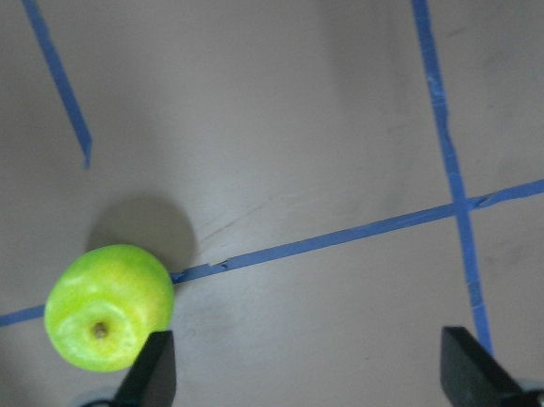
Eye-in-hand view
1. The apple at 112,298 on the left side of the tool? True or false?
true
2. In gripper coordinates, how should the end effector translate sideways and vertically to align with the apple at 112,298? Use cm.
11.2 to the left; 2.8 down
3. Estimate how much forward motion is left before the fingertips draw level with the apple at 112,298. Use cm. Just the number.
11.1
